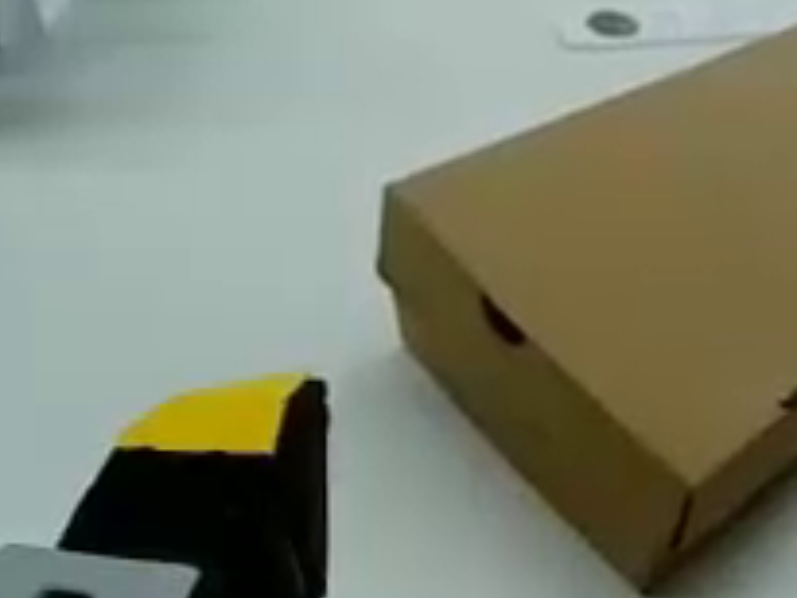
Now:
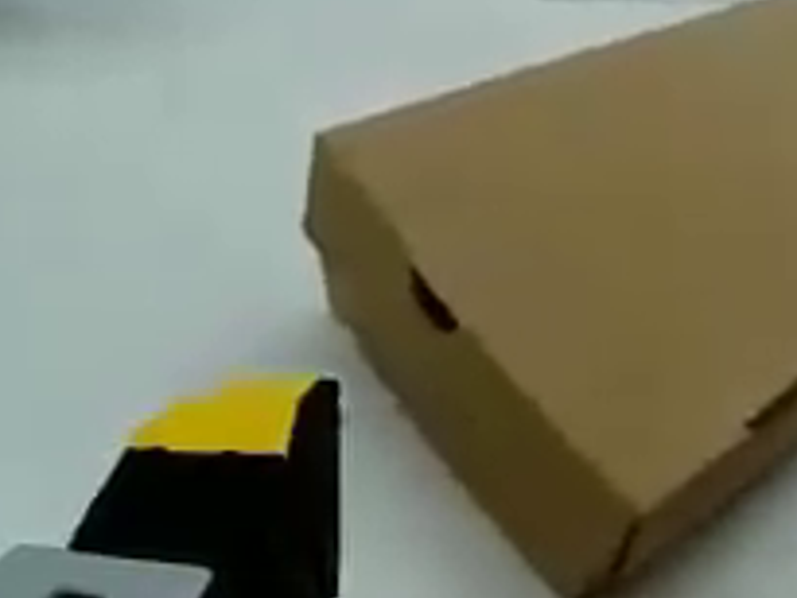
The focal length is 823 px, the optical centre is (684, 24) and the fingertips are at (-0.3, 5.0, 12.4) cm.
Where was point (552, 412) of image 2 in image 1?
[612, 406]
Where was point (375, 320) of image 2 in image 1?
[447, 348]
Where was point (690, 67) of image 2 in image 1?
[714, 103]
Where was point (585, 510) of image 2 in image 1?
[644, 491]
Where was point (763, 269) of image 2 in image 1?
[790, 272]
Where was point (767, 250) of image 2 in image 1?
[793, 255]
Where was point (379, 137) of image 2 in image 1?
[441, 185]
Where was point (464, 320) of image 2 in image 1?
[531, 334]
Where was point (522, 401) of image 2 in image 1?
[585, 399]
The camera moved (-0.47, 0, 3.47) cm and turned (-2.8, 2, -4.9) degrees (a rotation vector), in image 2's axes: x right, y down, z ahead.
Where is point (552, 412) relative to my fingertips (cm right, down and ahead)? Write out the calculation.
In image 1: (612, 406)
Lens distortion: noticeable, but triangulation still works here
Corrected for the turn = (612, 406) rotated by (2.8, -2, 4.9) degrees = (555, 351)
Disparity in y = 351 − 412 = -61 px
Pixels from centre = 351 − 24 = 327 px
Depth = (focal length × move down − pixels from centre × move ahead) ÷ disparity = (823 × 0 − 327 × 3.47) ÷ (-61) = (0 − 1134.69) ÷ (-61) = -1134.69 ÷ (-61) = 18.6 cm
Right of the camera ≈ -3.2 cm
Down from the camera ≈ 9.7 cm
From the fingertips = (right, down, depth) − fingertips = (-3.2, 9.7, 18.6) − (-0.3, 5.0, 12.4) = (-2.9, 4.7, 6.2) cm
Between the fingers? no
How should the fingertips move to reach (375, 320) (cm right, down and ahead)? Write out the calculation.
In image 1: (447, 348)
Lens distortion: noticeable, but triangulation still works here
Corrected for the turn = (447, 348) rotated by (2.8, -2, 4.9) degrees = (395, 283)
Disparity in y = 283 − 320 = -37 px
Pixels from centre = 283 − 24 = 259 px
Depth = (focal length × move down − pixels from centre × move ahead) ÷ disparity = (823 × 0 − 259 × 3.47) ÷ (-37) = (0 − 898.73) ÷ (-37) = -898.73 ÷ (-37) = 24.3 cm
Right of the camera ≈ -10.1 cm
Down from the camera ≈ 9.7 cm
From the fingertips = (right, down, depth) − fingertips = (-10.1, 9.7, 24.3) − (-0.3, 5.0, 12.4) = (-9.8, 4.7, 11.9) cm
Between the fingers? no
